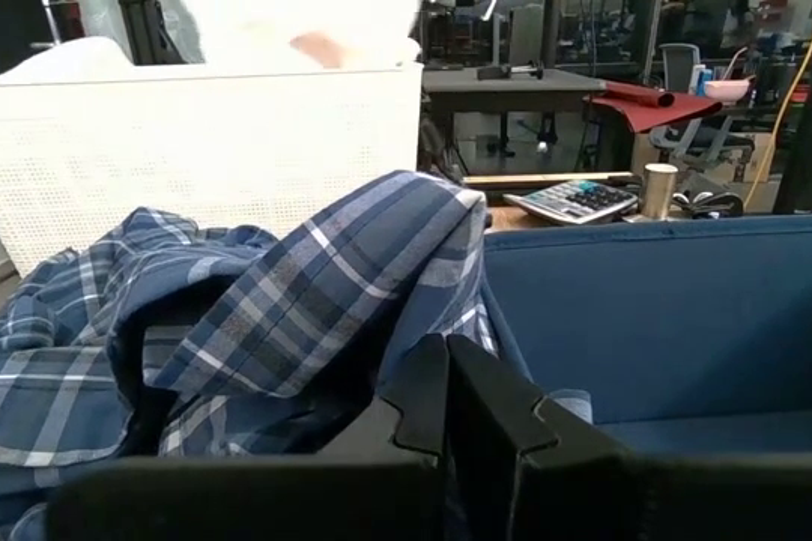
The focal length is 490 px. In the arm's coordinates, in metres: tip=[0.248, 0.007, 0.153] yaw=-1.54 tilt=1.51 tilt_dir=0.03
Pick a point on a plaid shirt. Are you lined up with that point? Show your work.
Plaid shirt: at (307, 286)
Going straight down, the gripper lands at: (445, 355)
Gap right in the picture ≈ -0.030 m
Gap up in the picture ≈ 0.004 m
Picture right, in the arm's axes = (cos(yaw), sin(yaw)) = (cos(-1.54), sin(-1.54)) = (0.031, -1.000)
Picture up, in the arm's axes = (-sin(yaw), cos(yaw)) = (1.000, 0.031)
Move = gap right * picture right + gap up * picture up = -0.030 * (0.031, -1.000) + 0.004 * (1.000, 0.031) = (0.003, 0.030) m
New position = tip + move = (0.248, 0.007) + (0.003, 0.030) = (0.251, 0.037) m
Length of the move = sqrt(0.003^2 + 0.030^2) = 0.030 m
Lined up (within 0.02 m)? 0.030 >= 0.02, so no
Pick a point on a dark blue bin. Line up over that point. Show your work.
Dark blue bin: at (666, 331)
Going straight down, the gripper lands at: (445, 355)
Gap right in the picture ≈ 0.153 m
Gap up in the picture ≈ 0.166 m
Picture right, in the arm's axes = (cos(yaw), sin(yaw)) = (cos(-1.54), sin(-1.54)) = (0.031, -1.000)
Picture up, in the arm's axes = (-sin(yaw), cos(yaw)) = (1.000, 0.031)
Move = gap right * picture right + gap up * picture up = 0.153 * (0.031, -1.000) + 0.166 * (1.000, 0.031) = (0.171, -0.148) m
New position = tip + move = (0.248, 0.007) + (0.171, -0.148) = (0.419, -0.141) m
Length of the move = sqrt(0.171^2 + (-0.148)^2) = 0.226 m
Lined up to begin with (within 0.02 m)? 0.226 >= 0.02, so no
